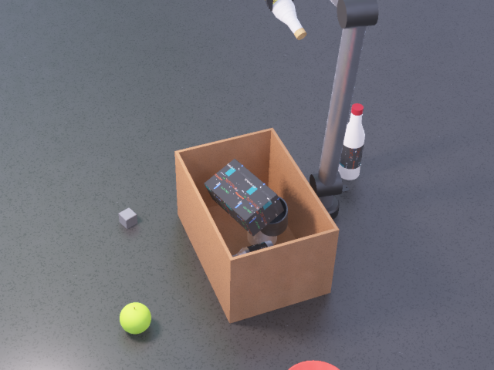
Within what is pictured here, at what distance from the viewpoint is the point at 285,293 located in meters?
2.011

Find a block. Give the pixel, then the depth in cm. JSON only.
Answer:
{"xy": [127, 218], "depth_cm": 219.9}

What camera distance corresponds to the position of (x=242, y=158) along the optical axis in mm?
2204

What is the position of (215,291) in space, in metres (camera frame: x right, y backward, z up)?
(-0.075, -2.063, -0.255)

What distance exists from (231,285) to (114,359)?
311 millimetres

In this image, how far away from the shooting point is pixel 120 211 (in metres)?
2.264

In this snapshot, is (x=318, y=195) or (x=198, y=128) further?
(x=198, y=128)

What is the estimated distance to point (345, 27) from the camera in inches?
70.00

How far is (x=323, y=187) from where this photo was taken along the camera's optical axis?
2180mm

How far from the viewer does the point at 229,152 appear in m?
2.172

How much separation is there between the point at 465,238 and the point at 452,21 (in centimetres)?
102.7

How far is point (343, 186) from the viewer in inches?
92.48

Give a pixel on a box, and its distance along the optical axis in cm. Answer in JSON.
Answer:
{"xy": [244, 196], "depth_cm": 199.8}

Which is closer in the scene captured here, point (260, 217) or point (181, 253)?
point (260, 217)

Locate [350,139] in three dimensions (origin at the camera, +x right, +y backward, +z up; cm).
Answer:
(27.1, -227.7, 11.9)

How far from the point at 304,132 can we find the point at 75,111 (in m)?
0.682

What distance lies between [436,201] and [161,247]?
2.446 ft

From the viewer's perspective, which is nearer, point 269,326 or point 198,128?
point 269,326

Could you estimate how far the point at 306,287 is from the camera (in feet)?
6.653
